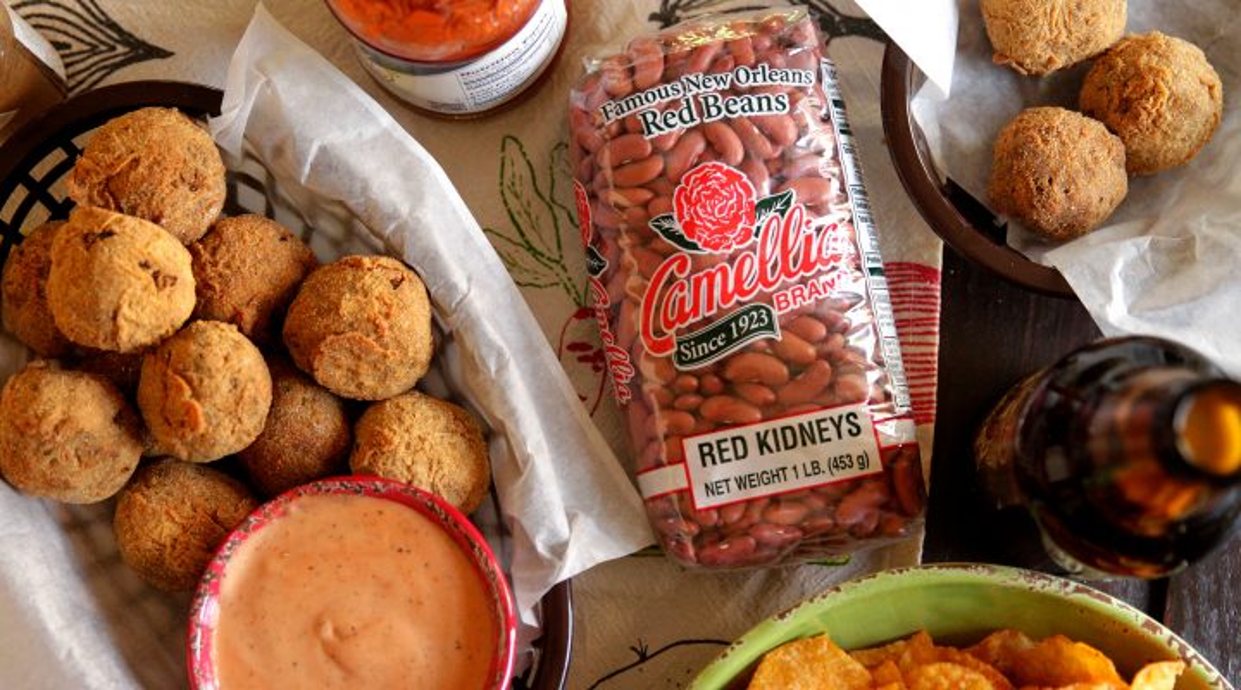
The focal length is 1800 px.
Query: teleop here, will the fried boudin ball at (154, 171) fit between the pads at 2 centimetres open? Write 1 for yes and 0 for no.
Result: 0
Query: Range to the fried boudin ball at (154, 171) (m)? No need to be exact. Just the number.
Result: 0.60
